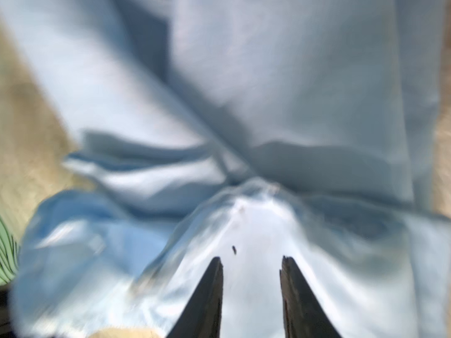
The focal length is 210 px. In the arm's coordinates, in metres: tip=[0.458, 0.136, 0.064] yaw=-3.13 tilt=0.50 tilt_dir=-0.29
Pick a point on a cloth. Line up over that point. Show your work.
Cloth: pixel (228, 38)
Where the gripper would land: (284, 206)
Gap right in the picture: about -0.020 m
Gap up in the picture: about 0.091 m
Picture right, in the arm's axes = (cos(yaw), sin(yaw)) = (cos(-3.13), sin(-3.13)) = (-1.000, -0.012)
Picture up, in the arm's axes = (-sin(yaw), cos(yaw)) = (0.012, -1.000)
Move = gap right * picture right + gap up * picture up = -0.020 * (-1.000, -0.012) + 0.091 * (0.012, -1.000) = (0.021, -0.091) m
Goal = tip + move = (0.458, 0.136) + (0.021, -0.091) = (0.479, 0.045) m
Distance to move = sqrt(0.021^2 + (-0.091)^2) = 0.093 m
Already lined up (within 0.02 m)? 0.093 >= 0.02, so no
